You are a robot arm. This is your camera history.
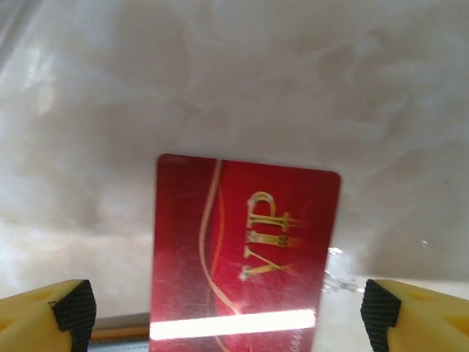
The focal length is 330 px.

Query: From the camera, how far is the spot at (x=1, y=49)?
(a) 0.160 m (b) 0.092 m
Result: (b) 0.092 m
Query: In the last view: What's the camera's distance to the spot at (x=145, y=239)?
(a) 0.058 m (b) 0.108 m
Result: (b) 0.108 m
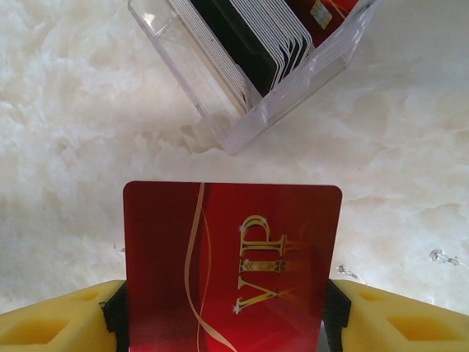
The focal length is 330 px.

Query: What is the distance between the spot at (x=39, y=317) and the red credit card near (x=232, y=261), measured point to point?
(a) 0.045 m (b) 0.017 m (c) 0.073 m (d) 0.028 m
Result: (a) 0.045 m
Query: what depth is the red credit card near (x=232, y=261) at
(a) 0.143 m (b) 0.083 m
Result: (b) 0.083 m
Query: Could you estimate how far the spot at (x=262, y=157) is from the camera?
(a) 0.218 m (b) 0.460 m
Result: (a) 0.218 m
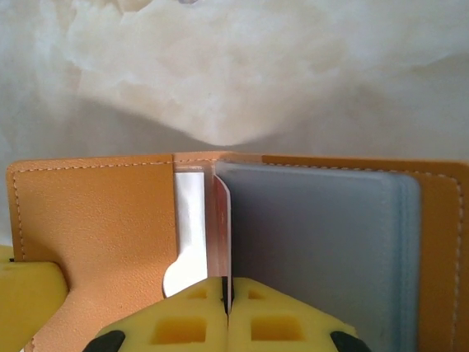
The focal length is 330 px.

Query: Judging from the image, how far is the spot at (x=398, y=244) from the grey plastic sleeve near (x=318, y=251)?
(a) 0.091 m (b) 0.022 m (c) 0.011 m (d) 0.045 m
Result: (b) 0.022 m
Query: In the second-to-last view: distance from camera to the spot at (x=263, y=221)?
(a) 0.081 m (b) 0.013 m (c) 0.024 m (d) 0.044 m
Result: (a) 0.081 m
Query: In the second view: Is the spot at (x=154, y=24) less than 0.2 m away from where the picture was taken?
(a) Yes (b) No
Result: (b) No
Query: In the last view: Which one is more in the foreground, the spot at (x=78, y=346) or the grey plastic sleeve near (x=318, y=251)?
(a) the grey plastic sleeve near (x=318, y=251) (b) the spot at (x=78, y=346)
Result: (a) the grey plastic sleeve near (x=318, y=251)
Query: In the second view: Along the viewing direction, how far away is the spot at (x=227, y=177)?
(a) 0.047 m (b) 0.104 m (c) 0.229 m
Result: (c) 0.229 m
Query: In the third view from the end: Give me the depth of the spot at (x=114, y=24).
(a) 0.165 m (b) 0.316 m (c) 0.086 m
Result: (c) 0.086 m
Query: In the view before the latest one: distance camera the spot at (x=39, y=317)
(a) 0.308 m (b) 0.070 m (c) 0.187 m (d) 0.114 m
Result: (b) 0.070 m
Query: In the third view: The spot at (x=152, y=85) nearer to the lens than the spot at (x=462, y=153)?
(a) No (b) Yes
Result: (a) No
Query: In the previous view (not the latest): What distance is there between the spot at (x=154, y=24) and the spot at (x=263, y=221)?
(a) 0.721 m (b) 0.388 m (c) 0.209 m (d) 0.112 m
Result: (c) 0.209 m
